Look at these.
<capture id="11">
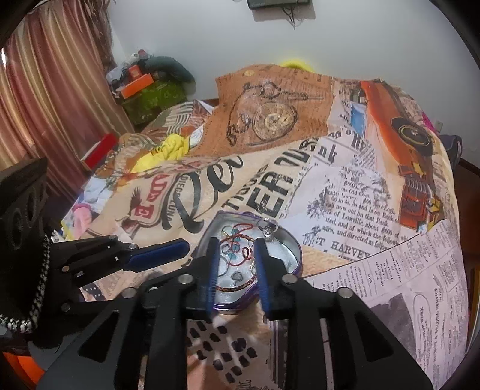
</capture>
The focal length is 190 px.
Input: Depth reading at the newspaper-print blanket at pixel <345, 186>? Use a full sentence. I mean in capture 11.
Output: The depth of the newspaper-print blanket at pixel <345, 186> is 0.216m.
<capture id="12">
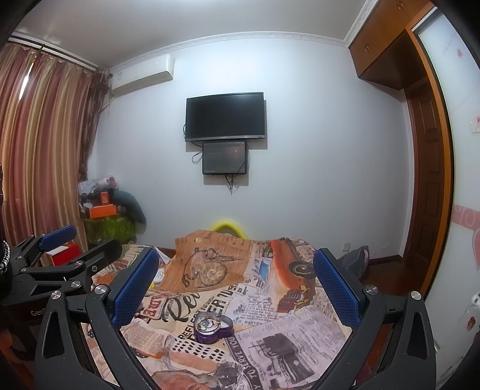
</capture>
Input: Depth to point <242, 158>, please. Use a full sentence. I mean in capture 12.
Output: Point <242, 158> has a depth from the camera of 1.580m.
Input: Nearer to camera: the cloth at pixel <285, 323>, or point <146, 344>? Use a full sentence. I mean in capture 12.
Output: Looking at the cloth at pixel <285, 323> and point <146, 344>, the camera sits closer to point <146, 344>.
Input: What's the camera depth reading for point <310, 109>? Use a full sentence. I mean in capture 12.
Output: The camera is separated from point <310, 109> by 1.500m.
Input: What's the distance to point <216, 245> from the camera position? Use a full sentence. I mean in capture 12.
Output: Seen from the camera, point <216, 245> lies at a depth of 0.939m.
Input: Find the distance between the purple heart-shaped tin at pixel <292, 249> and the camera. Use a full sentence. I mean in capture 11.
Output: Seen from the camera, the purple heart-shaped tin at pixel <292, 249> lies at a depth of 0.161m.
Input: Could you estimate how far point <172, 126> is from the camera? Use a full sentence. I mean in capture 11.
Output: Along the camera's viewing axis, point <172, 126> is 0.920m out.
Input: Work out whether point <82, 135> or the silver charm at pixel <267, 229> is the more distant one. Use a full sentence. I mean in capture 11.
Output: Between point <82, 135> and the silver charm at pixel <267, 229>, the more distant from the lens is point <82, 135>.
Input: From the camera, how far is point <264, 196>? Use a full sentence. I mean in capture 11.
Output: The depth of point <264, 196> is 0.238m.
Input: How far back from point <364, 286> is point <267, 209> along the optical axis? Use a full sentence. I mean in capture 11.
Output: The difference in camera distance, point <267, 209> minus point <364, 286>, is 0.099m.
